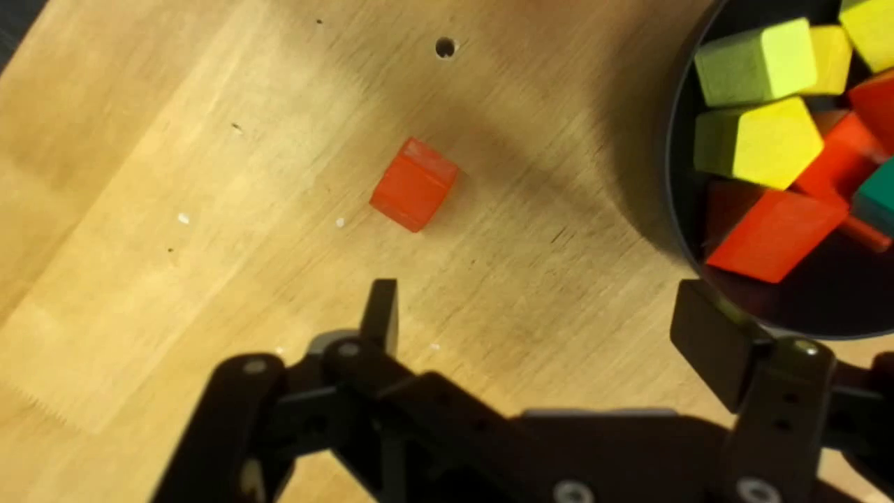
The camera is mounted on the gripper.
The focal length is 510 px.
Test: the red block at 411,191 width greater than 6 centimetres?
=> No
